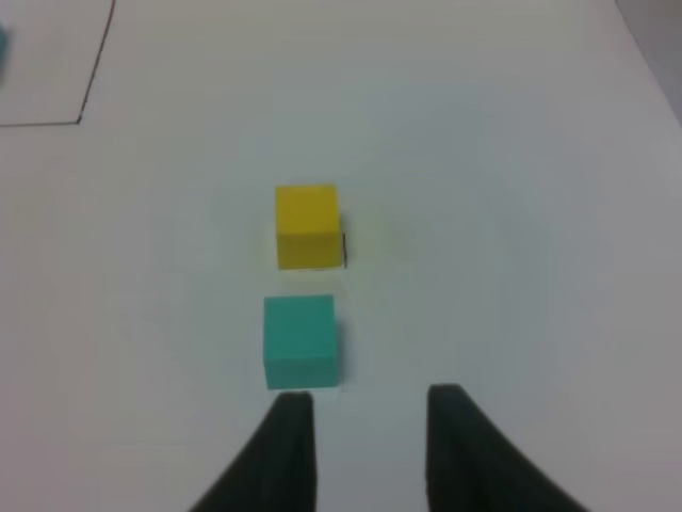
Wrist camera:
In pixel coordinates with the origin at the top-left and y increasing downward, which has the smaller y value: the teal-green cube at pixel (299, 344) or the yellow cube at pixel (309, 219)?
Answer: the yellow cube
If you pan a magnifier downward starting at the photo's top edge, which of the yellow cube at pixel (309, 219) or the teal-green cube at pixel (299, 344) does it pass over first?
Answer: the yellow cube
